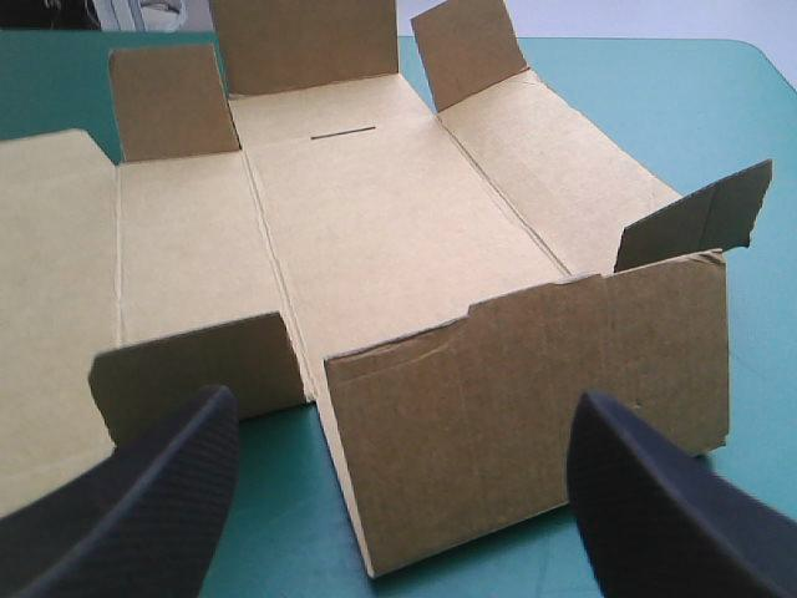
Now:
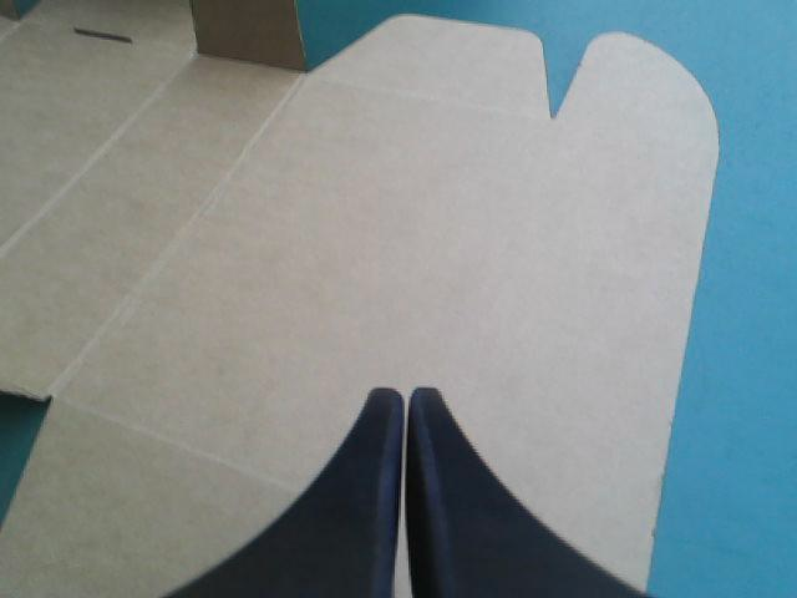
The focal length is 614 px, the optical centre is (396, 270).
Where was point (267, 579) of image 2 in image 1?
on the gripper
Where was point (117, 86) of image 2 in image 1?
out of view
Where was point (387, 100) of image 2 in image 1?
[240, 228]
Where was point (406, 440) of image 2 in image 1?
on the gripper
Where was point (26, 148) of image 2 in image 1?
out of view
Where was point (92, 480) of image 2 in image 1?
out of view
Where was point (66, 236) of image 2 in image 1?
out of view
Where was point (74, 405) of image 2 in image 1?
out of view
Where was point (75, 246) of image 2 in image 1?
out of view
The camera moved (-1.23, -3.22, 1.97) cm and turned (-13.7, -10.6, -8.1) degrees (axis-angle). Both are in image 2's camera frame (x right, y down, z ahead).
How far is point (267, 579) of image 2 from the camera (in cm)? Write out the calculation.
Match in image 1: it moves with the camera, so can't triangulate
Estimated depth ≈ 6.1 cm
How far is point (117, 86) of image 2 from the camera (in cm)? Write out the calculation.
Match in image 1: out of view, so can't triangulate
Estimated depth ≈ 45.1 cm
